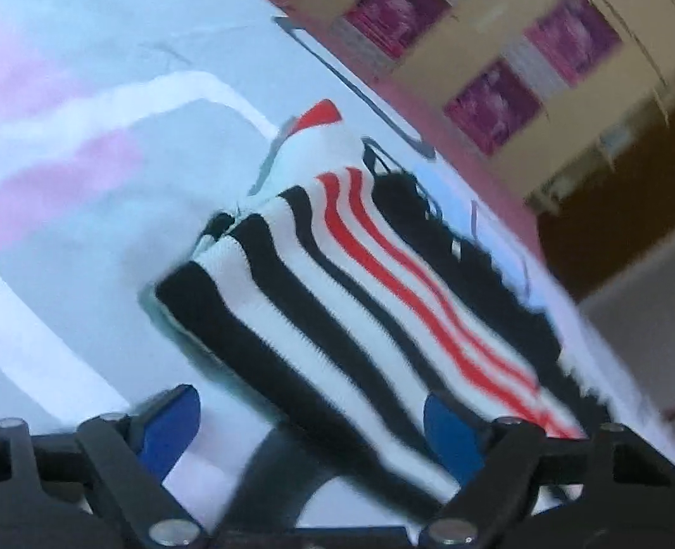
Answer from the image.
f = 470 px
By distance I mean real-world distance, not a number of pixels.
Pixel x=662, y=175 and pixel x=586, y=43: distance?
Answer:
My estimate is 1224 mm.
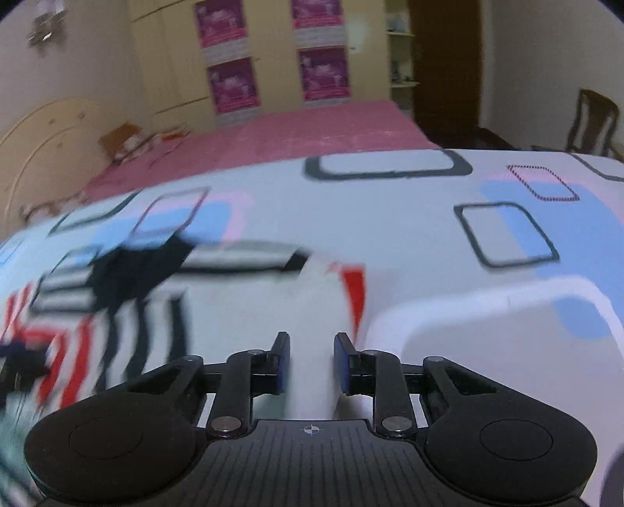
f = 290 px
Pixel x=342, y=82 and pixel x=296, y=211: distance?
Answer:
My estimate is 2195 mm.
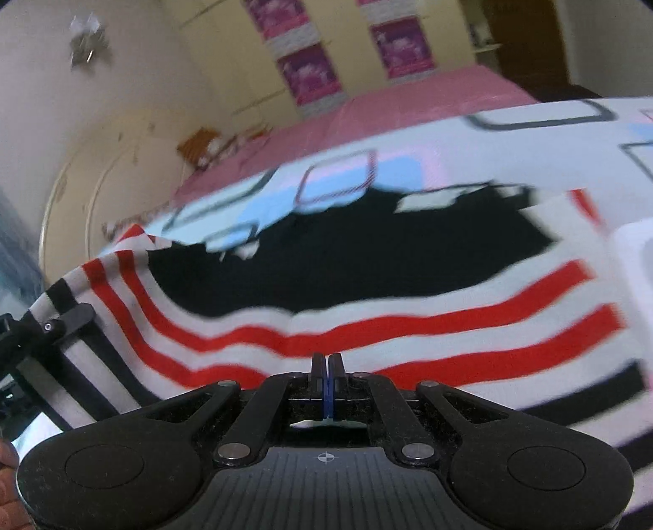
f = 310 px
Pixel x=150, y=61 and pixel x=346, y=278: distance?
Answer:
My estimate is 2161 mm.
